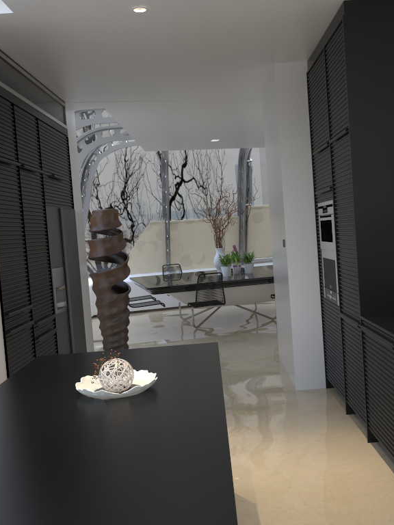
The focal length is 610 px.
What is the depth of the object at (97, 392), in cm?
250.2
